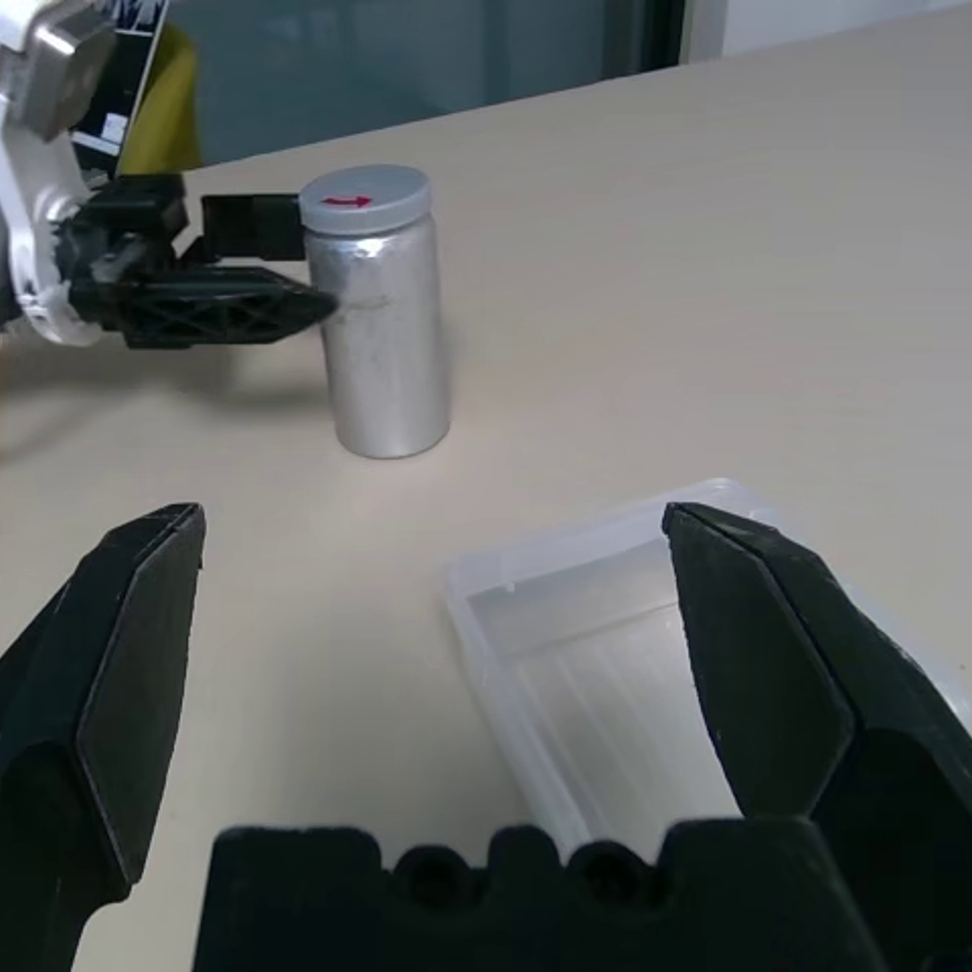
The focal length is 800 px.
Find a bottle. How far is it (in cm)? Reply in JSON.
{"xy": [367, 217], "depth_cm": 28.9}
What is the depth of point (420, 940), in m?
0.06
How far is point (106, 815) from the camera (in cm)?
7.8
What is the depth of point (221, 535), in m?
0.32
